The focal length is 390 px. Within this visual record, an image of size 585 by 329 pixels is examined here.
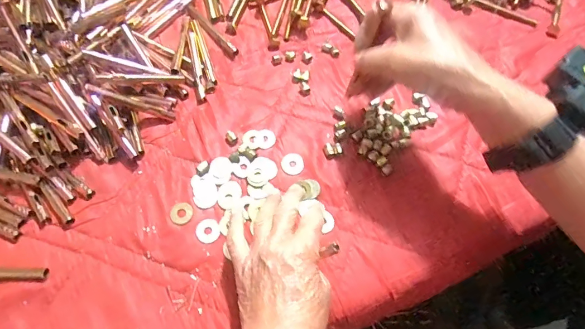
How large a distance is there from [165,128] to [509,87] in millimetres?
322

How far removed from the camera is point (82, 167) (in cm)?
38.8

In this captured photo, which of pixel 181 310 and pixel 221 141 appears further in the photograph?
pixel 221 141

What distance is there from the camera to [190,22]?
1.534 feet

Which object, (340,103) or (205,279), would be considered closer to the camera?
(205,279)

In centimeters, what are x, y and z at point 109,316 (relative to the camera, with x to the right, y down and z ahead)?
(-15.4, 12.9, 33.0)

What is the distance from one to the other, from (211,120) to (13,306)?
24.0cm

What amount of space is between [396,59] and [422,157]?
0.443ft

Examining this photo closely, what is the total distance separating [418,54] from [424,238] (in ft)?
0.57

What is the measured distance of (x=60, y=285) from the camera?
341 millimetres

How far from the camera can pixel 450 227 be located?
0.38 metres

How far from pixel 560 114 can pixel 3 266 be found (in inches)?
18.28

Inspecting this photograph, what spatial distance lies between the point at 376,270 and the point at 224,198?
0.16 meters

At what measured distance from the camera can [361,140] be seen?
405mm

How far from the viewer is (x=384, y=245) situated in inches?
14.46

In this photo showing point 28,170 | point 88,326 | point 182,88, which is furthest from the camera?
point 182,88

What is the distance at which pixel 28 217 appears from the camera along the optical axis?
0.36 m

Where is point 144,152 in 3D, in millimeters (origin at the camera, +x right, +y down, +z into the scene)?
(-151, -12, 400)

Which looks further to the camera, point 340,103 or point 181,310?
point 340,103

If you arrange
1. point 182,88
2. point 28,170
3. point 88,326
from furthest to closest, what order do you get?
point 182,88 → point 28,170 → point 88,326

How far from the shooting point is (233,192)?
0.38m

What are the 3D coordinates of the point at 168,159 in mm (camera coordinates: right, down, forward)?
(-127, -5, 399)

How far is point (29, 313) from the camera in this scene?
0.33m
